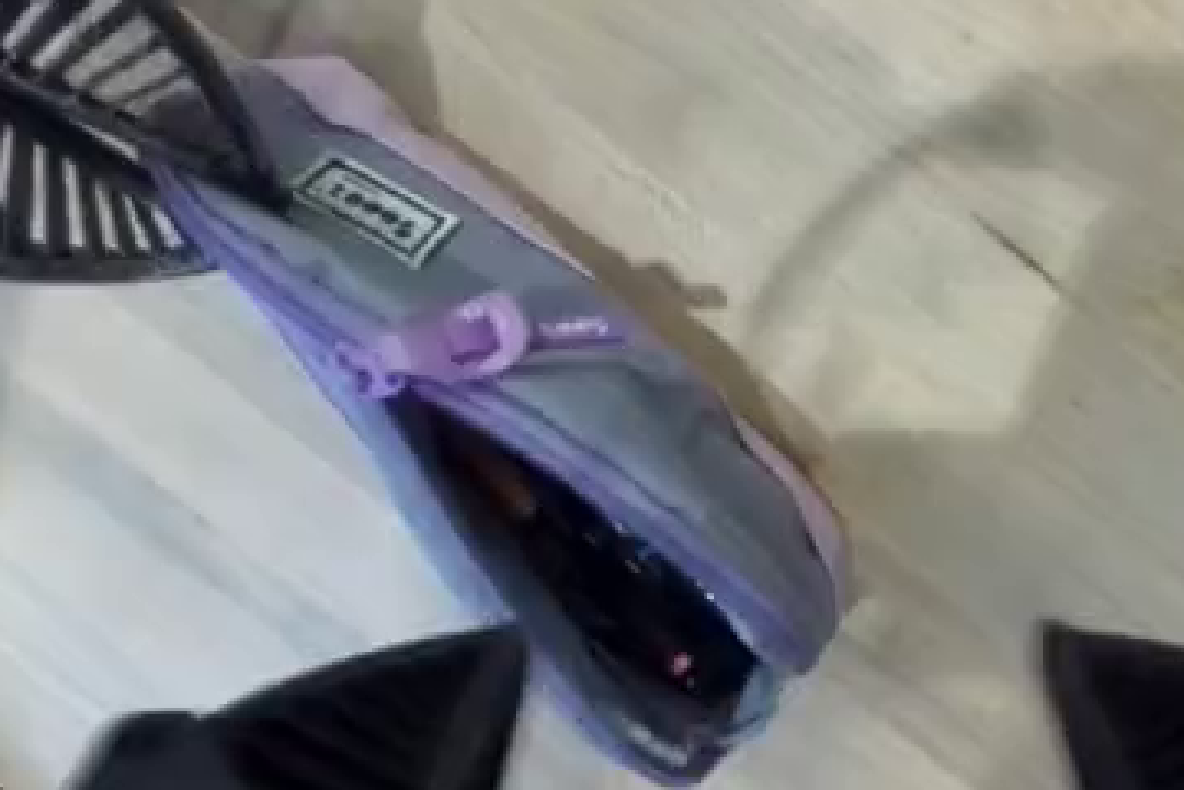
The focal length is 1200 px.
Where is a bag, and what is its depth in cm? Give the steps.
Location: (531, 436)
Edges: (398, 503), (607, 293)
Span in the image = √((607 - 398)² + (503 - 293)²) = 296 px
Actual span ≈ 7.4 cm
Depth = focal length · actual span / span in the image = 1200 · 7.4 / 296 = 30.0 cm
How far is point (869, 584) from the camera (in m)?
0.365
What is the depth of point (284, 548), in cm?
40.0
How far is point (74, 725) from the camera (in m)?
0.439
